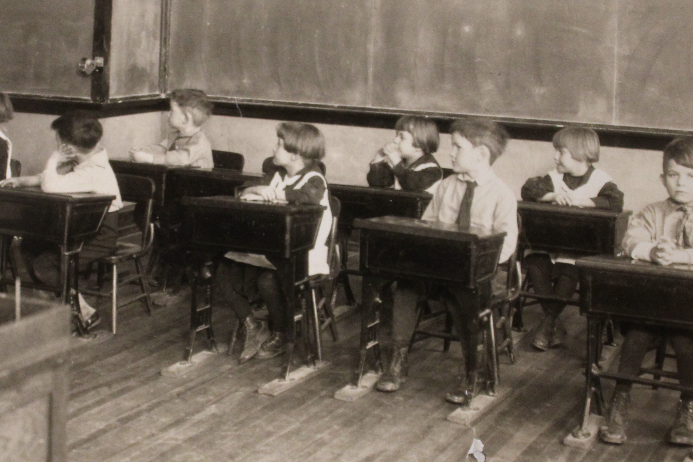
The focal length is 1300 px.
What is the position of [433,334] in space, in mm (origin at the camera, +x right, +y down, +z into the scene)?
(357, 430, 5422)

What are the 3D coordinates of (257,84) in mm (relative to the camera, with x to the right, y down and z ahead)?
(-566, -934, 8286)

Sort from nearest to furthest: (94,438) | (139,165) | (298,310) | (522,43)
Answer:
(94,438)
(298,310)
(139,165)
(522,43)

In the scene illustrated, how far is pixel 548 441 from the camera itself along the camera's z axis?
15.6ft

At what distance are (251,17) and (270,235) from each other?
331cm

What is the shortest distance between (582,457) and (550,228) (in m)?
1.39

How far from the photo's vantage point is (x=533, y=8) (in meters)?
7.52

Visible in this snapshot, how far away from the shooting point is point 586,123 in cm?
751

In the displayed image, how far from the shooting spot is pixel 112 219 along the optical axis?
6.01 m

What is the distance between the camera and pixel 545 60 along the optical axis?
297 inches

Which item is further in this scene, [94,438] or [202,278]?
[202,278]

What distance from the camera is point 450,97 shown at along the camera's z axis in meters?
7.79

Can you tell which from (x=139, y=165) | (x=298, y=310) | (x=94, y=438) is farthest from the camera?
(x=139, y=165)

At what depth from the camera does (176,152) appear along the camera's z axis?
6776 millimetres

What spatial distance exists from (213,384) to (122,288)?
1819 millimetres

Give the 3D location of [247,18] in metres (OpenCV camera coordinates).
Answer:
(-0.63, -1.35, 8.25)

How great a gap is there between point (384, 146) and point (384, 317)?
89.4 inches

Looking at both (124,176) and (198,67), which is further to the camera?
(198,67)

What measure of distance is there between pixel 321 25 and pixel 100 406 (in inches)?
150

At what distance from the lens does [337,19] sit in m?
8.02

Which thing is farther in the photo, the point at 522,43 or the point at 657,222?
the point at 522,43

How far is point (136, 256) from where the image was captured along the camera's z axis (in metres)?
6.09

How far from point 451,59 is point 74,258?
301 centimetres
